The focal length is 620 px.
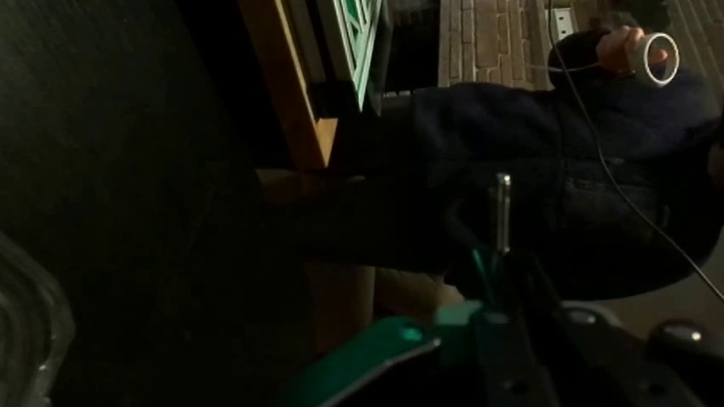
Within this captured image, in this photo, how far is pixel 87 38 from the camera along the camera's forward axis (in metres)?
0.340

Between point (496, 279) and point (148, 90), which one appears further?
point (148, 90)

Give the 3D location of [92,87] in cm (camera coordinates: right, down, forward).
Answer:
(-14.3, -6.2, 34.1)

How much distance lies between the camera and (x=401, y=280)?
1.790 m

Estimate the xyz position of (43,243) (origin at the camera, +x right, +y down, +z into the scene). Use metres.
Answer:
(-0.149, 0.019, 0.299)

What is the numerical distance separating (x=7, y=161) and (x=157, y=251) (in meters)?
0.126

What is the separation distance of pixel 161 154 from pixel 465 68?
283.7cm

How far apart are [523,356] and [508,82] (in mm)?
3014

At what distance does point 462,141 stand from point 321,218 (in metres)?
0.358

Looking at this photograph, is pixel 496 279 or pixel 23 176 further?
pixel 23 176

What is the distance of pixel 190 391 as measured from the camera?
42.3 cm

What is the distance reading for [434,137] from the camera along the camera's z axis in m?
1.251

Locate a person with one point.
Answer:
(567,179)

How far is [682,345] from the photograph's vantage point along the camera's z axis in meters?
0.112

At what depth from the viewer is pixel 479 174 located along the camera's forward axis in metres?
1.195

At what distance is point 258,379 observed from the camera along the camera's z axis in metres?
0.536

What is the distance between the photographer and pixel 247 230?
0.528 metres

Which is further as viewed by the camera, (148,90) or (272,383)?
(272,383)
